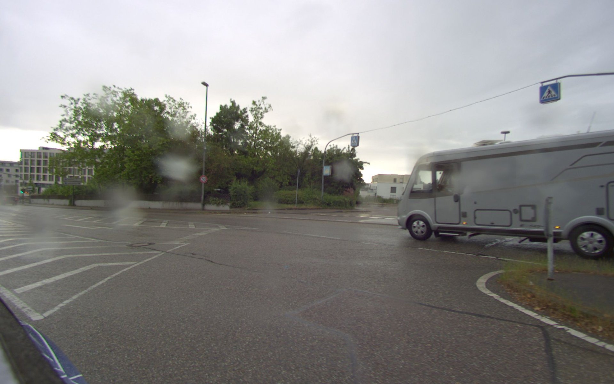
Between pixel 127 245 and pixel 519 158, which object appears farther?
pixel 127 245

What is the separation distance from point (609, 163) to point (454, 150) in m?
3.11

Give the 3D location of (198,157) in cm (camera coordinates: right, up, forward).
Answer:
(-962, 296, 2947)

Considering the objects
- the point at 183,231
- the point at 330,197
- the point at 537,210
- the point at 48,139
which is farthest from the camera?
the point at 48,139

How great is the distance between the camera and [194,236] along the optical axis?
11.3m

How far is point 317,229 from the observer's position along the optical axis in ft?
40.6

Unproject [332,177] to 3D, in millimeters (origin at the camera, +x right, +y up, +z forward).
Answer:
(3136, 1370, 32680)

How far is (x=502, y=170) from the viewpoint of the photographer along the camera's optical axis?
7.92 m

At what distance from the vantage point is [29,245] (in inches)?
385

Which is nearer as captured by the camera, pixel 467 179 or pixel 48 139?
pixel 467 179

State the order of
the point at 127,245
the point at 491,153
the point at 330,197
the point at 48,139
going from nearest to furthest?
the point at 491,153
the point at 127,245
the point at 330,197
the point at 48,139

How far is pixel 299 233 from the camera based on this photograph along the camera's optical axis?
11.5 m

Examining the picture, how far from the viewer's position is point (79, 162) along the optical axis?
1612 inches

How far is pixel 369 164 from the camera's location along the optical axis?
112 ft

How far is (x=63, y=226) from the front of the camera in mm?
16030

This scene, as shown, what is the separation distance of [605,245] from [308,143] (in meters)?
25.1

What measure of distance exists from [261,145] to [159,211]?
11.8 m

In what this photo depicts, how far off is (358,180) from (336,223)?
19.5 m

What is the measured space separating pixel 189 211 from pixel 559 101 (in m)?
25.7

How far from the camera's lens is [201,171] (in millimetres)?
28243

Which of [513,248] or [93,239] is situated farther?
[93,239]

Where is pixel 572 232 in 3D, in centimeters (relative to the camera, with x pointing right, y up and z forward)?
(575, -87, 679)

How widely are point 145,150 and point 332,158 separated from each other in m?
19.3
